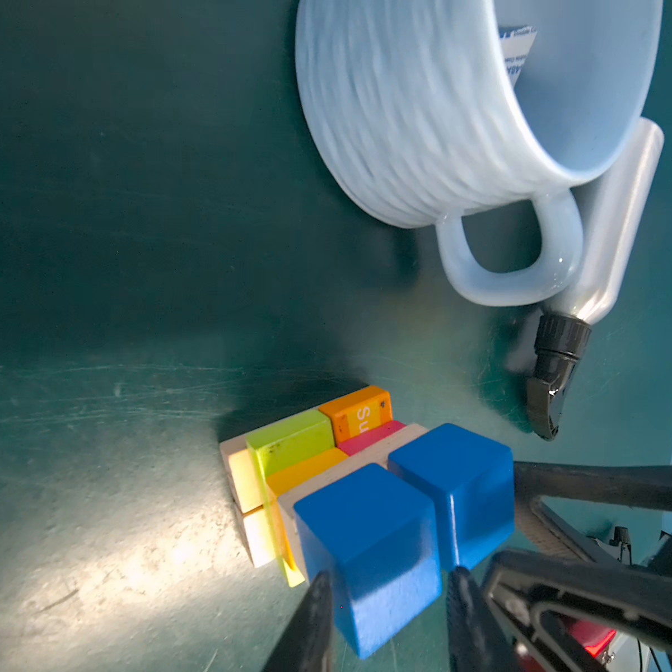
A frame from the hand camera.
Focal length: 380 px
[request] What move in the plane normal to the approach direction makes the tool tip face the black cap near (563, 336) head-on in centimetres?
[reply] 10.9 right, 0.2 up
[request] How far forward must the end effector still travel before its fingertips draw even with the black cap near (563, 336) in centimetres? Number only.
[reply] 15.1
